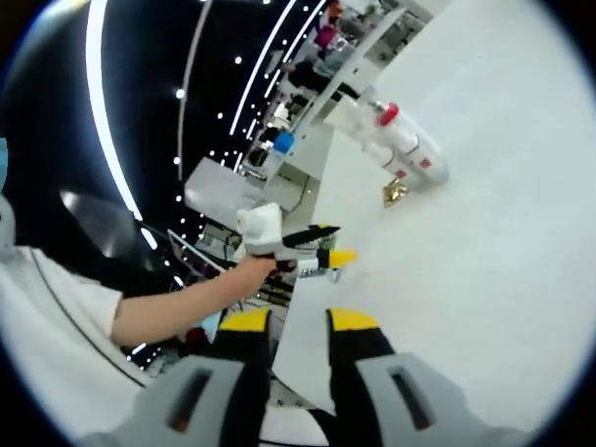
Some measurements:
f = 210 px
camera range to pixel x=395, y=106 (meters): 0.222
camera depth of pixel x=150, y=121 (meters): 2.156
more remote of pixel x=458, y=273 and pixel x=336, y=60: pixel x=336, y=60
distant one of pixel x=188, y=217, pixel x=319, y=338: pixel x=188, y=217
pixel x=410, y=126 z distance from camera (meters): 0.227
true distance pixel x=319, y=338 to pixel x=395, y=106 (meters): 0.417
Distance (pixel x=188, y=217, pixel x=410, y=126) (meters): 5.448
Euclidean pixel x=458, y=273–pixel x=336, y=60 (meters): 4.053
